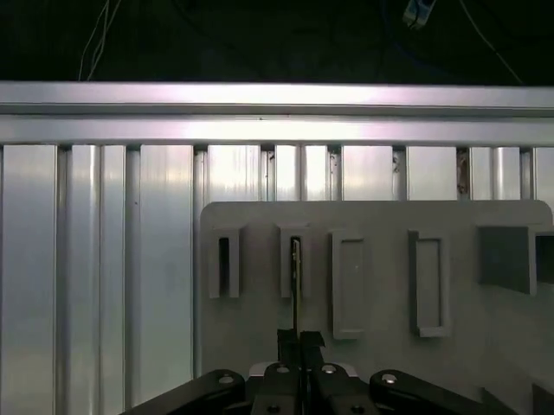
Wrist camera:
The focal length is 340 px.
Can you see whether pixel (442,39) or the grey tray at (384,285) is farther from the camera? pixel (442,39)
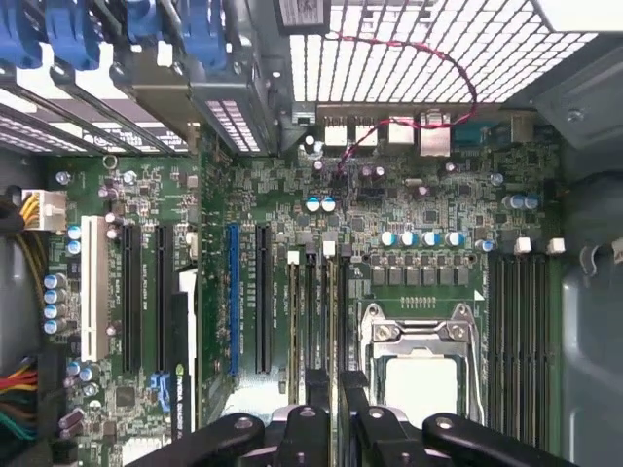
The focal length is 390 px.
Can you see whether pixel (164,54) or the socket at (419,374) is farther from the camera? socket at (419,374)
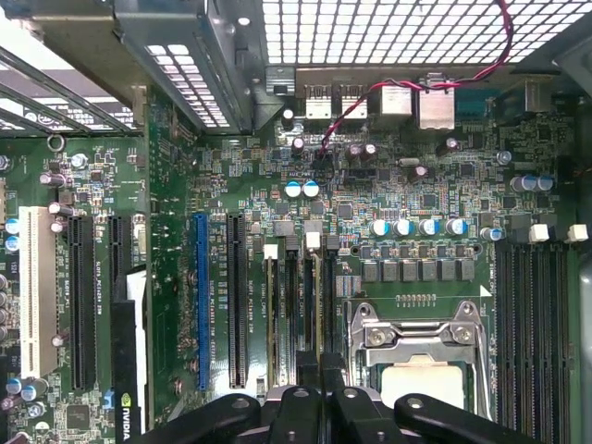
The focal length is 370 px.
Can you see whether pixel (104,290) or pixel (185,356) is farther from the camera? pixel (104,290)
